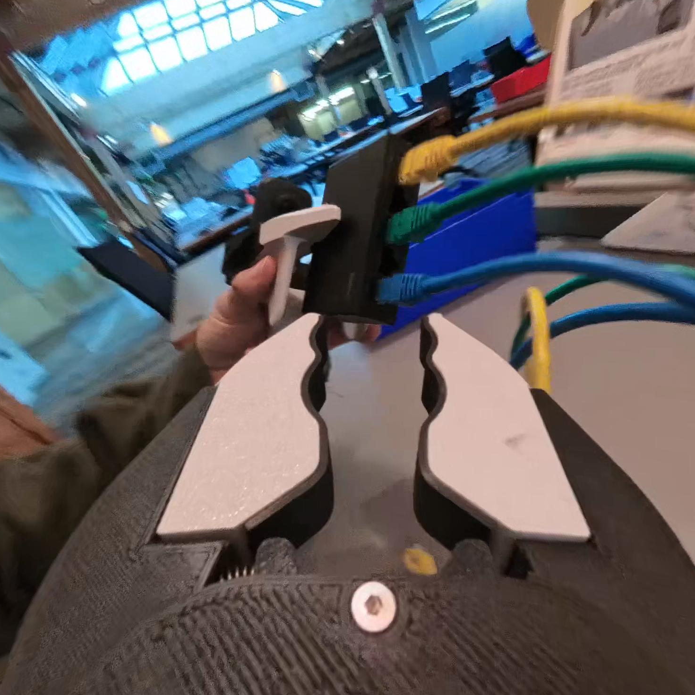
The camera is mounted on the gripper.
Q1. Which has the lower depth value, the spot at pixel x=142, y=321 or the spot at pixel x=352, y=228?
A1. the spot at pixel x=352, y=228

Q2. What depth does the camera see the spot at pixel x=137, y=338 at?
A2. about 456.3 cm

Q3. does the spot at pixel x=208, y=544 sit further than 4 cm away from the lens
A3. yes

